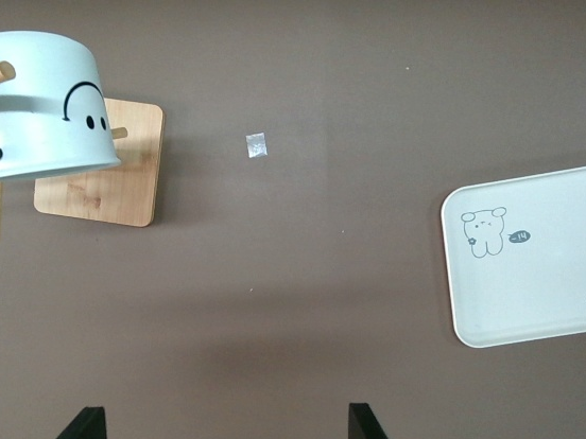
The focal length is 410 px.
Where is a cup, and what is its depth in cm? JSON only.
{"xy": [41, 122], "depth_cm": 26.6}
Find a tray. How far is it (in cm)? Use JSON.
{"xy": [518, 233], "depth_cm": 54.1}
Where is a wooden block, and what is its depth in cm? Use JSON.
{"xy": [117, 195], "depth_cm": 54.6}
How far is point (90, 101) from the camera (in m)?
0.29
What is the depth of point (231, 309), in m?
0.57
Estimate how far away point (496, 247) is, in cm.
54.4
